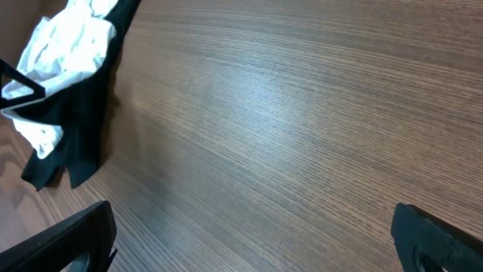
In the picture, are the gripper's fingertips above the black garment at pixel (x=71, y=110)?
no
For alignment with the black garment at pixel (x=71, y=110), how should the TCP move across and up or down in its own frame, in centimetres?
28.3 left; 10.5 down
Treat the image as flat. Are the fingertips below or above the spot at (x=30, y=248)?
above
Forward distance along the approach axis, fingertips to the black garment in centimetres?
31.5
